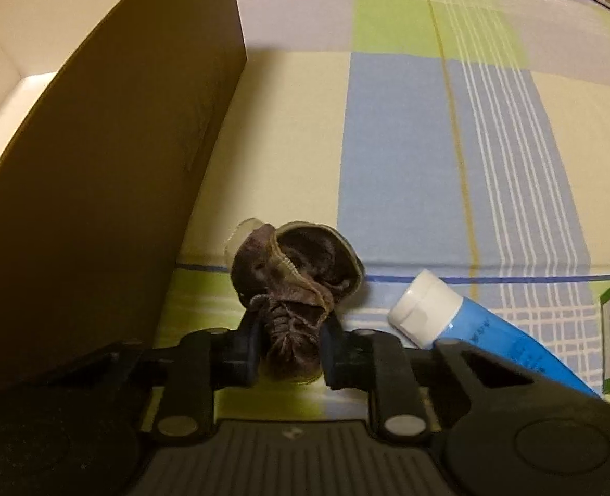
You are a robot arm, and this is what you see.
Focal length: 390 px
The camera depth at the spot at pixel x=605, y=178 is 19.0 centimeters.
Between the spot at pixel x=450, y=314 and the spot at pixel x=299, y=121, the one that comes first in depth is the spot at pixel x=450, y=314.
The spot at pixel x=450, y=314 and the spot at pixel x=479, y=400 sit about 7.9 centimeters from each other.
Looking through the camera, the spot at pixel x=8, y=212 is about 7.2 centimeters away.
The camera is separated from the spot at pixel x=479, y=400 by 6.5 centimeters.
